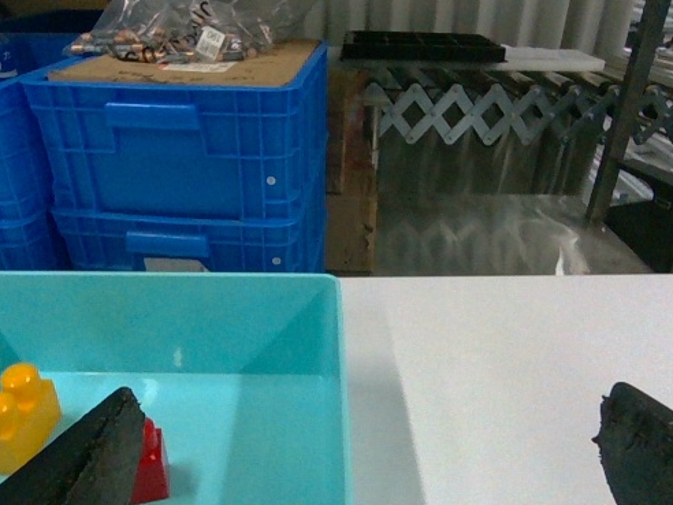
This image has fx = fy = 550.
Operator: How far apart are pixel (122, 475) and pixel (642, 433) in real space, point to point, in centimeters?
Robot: 8.4cm
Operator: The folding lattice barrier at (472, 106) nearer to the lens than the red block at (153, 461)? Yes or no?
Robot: no
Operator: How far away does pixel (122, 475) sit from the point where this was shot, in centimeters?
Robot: 8.8cm
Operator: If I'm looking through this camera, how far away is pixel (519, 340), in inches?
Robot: 21.6in
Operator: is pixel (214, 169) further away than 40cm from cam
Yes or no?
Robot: yes
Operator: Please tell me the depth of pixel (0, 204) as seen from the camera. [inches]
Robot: 24.9in
